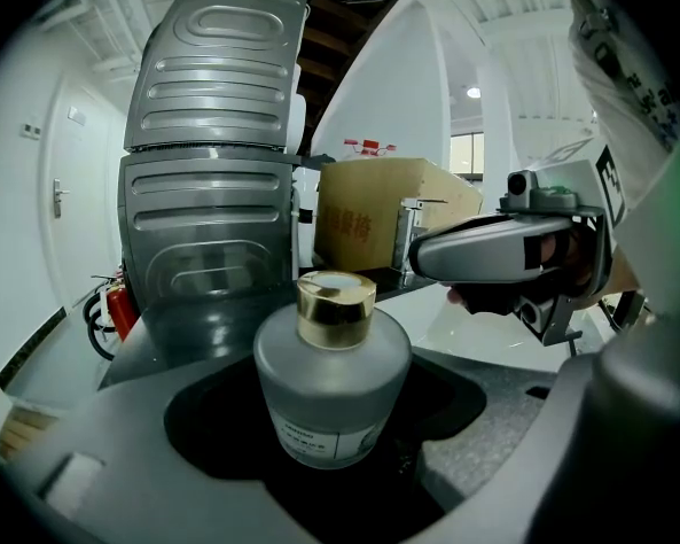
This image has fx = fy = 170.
Please verify whether the lens is less than 30 millimeters from the gold cap @ (335, 318). (Y/N)
N

Say which is nearer to the lens: the grey ribbed metal panel @ (208, 204) or the surface at (412, 116).
grey ribbed metal panel @ (208, 204)

Which lies at a shorter distance from the camera: the surface at (491, 259) or the surface at (272, 256)?
surface at (491, 259)

For this image, is the surface at (274, 161) less than 300 millimeters away from the camera? (Y/N)
N

